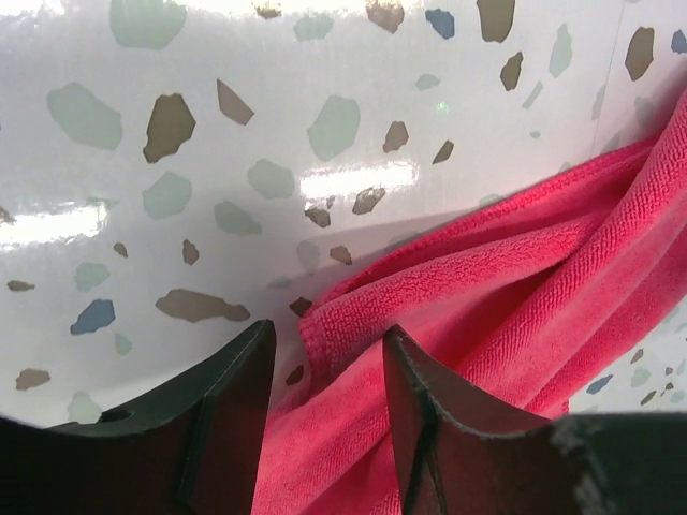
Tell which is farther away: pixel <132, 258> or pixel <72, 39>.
Pixel <132, 258>
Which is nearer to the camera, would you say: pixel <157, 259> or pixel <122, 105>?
Pixel <122, 105>
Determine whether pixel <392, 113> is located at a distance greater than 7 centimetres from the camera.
Yes
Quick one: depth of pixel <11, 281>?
Around 12.0 centimetres
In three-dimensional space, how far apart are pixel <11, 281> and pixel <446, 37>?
Around 15.2 centimetres
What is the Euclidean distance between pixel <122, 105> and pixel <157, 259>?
Around 4.6 centimetres
